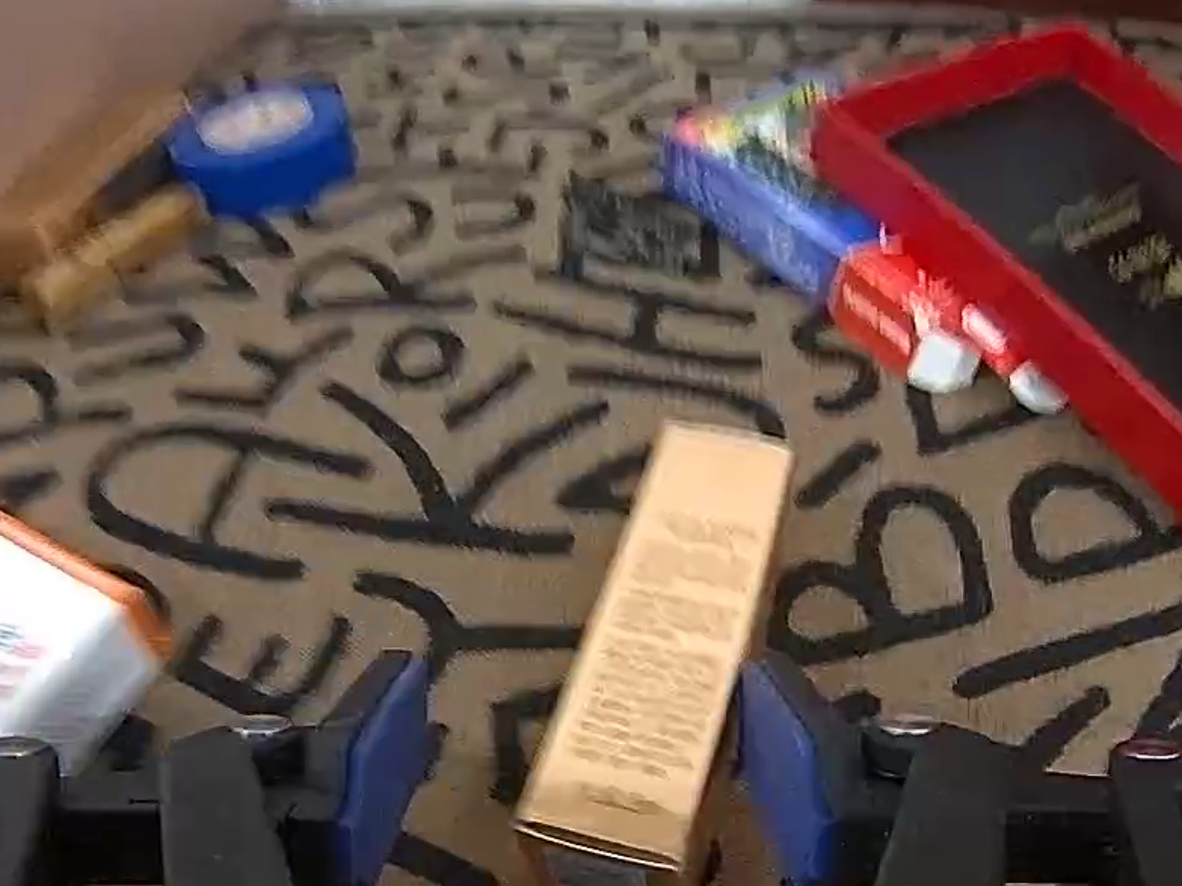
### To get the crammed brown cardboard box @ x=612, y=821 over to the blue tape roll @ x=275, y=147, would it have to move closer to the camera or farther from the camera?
Farther

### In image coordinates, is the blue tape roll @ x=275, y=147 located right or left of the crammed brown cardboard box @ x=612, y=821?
Left

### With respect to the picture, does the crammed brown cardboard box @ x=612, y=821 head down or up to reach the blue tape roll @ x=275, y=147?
Up

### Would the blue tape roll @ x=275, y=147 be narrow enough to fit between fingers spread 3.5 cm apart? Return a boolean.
False

